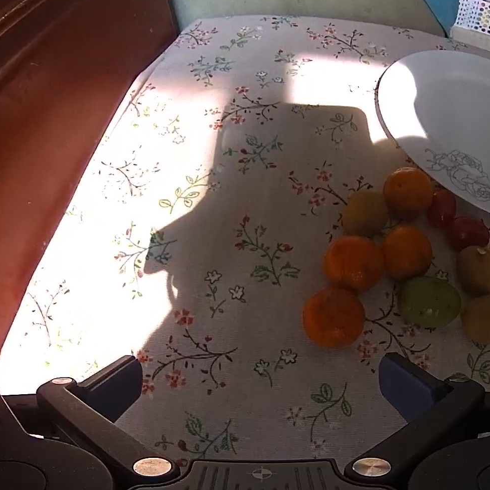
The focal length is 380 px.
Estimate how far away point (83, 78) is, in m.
0.252
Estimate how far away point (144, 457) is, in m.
0.065
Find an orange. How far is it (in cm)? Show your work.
Position in the image: (333, 316)
Edge pixels: (302, 317), (364, 317)
Span in the image = 364 - 302 = 62 px
True span ≈ 3.2 cm
Depth = focal length · true span / span in the image = 380 · 3.2 / 62 = 19.6 cm
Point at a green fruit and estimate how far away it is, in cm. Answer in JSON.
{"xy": [428, 300], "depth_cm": 18.3}
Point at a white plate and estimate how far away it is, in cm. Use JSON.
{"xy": [469, 119], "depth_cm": 26.3}
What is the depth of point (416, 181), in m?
0.214
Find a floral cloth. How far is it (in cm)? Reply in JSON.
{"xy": [182, 257], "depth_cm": 23.1}
